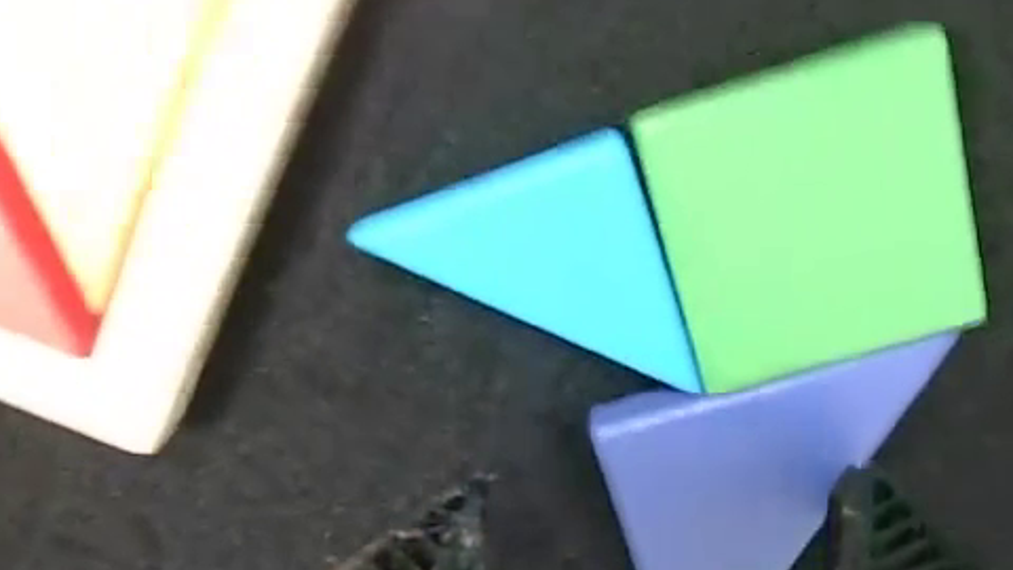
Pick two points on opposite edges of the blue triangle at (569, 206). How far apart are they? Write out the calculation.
Real size ≈ 2.5 cm
Edges: (521, 319), (603, 129)
Size in pixels = √((603 - 521)² + (319 - 129)²) = 207 px
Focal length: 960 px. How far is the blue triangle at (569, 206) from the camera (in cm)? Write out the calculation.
Distance = focal length · real size / size in pixels = 960 · 2.5 / 207 = 11.6 cm
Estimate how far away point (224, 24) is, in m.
0.105
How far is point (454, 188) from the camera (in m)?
0.115
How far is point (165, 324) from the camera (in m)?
0.118
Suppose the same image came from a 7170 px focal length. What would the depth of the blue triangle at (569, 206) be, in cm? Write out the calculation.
Distance = focal length · real size / size in pixels = 7170 · 2.5 / 207 = 86.6 cm
